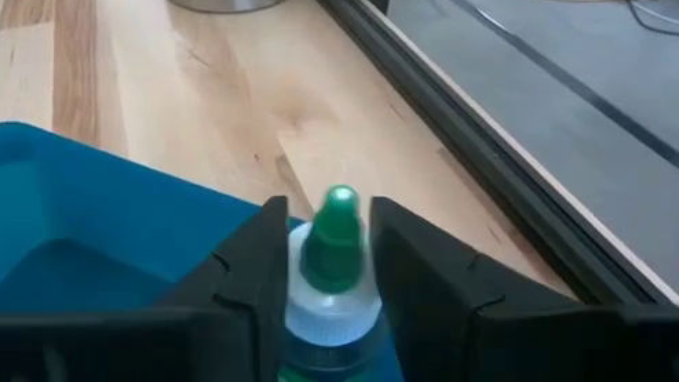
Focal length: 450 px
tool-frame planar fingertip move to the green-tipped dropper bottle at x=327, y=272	Left by 0.2 cm / down by 0.1 cm
